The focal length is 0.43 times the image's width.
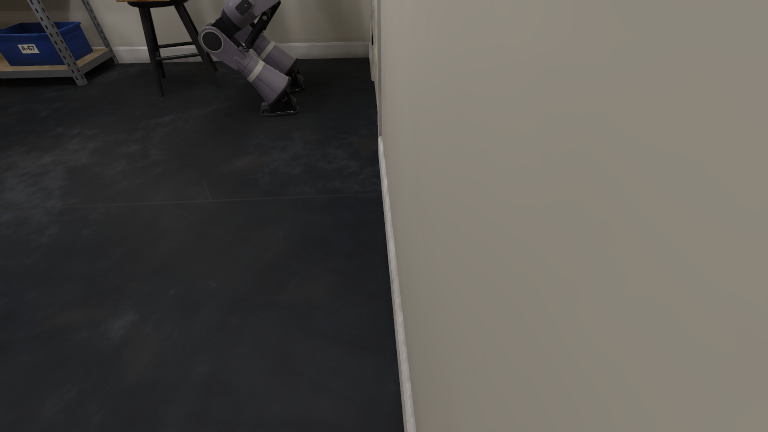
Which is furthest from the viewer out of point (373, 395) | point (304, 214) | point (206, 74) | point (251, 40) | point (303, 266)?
point (206, 74)

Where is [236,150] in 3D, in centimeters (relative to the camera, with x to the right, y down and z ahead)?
(-64.0, -28.4, 149.6)

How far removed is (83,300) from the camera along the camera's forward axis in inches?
36.53

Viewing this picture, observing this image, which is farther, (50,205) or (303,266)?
(50,205)

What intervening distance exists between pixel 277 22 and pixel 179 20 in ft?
2.014

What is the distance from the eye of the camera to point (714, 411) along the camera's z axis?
6.8cm

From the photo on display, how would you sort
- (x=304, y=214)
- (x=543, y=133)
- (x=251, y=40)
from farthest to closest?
(x=251, y=40), (x=304, y=214), (x=543, y=133)

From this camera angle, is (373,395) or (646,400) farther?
(373,395)

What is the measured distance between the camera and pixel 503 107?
0.541ft

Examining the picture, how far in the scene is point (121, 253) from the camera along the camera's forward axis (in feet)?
3.456

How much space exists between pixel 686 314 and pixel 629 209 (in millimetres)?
27

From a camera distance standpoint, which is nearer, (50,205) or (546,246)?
(546,246)

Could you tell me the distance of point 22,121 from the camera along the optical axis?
1.705 m

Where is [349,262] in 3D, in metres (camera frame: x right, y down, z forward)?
(-0.102, 0.138, 1.024)

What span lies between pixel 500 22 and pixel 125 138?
6.219 ft

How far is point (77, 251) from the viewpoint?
41.73 inches

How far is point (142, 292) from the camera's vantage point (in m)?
0.947

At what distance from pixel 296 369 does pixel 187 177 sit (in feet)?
3.090

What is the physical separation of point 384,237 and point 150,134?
1.279m

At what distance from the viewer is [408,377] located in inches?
26.59

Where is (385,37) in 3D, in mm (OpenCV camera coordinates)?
(4, -484, 936)

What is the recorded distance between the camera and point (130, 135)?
62.87 inches

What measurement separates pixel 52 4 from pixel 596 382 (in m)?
3.184
